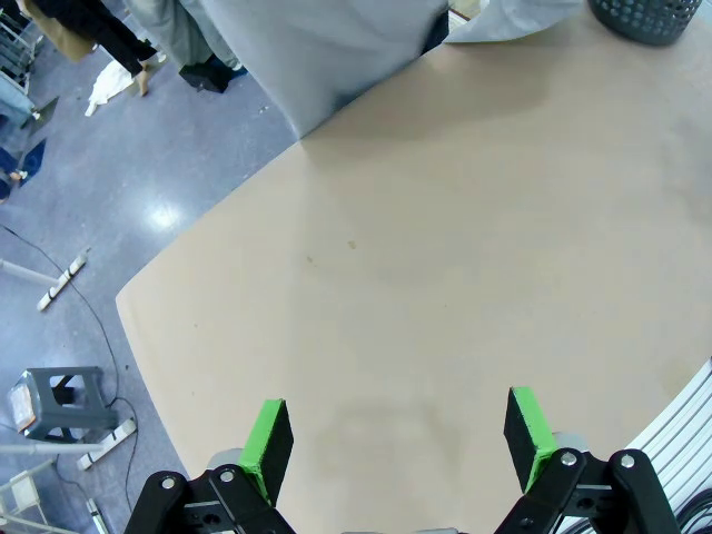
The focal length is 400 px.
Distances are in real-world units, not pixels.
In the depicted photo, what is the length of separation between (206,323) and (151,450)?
4.375 feet

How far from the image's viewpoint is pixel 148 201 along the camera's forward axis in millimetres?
1782

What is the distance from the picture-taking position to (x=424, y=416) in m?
0.429

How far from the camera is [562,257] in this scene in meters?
0.431

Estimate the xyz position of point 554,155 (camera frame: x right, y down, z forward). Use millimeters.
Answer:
(260, -151, 462)

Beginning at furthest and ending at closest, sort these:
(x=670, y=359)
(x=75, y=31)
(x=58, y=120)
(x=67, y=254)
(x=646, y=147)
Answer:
(x=58, y=120), (x=67, y=254), (x=75, y=31), (x=646, y=147), (x=670, y=359)

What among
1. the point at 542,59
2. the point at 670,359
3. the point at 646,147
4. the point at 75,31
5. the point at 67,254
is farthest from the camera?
the point at 67,254

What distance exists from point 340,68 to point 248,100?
4.831ft

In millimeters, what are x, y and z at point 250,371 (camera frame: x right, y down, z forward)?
(-132, 128, 497)

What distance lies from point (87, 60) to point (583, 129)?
349.0cm

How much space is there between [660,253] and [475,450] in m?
0.330

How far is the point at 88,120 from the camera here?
7.050ft

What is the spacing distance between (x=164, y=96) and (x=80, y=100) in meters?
0.984

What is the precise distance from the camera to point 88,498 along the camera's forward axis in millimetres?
1489

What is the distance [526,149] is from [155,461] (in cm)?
174.0

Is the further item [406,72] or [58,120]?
[58,120]

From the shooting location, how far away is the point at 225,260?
1.794ft

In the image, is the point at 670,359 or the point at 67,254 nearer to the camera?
the point at 670,359

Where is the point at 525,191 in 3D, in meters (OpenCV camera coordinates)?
(0.213, -0.099, 0.462)

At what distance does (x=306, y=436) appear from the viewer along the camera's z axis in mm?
458

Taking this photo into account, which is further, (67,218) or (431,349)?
(67,218)

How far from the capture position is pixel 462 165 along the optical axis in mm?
492

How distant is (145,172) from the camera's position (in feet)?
6.043
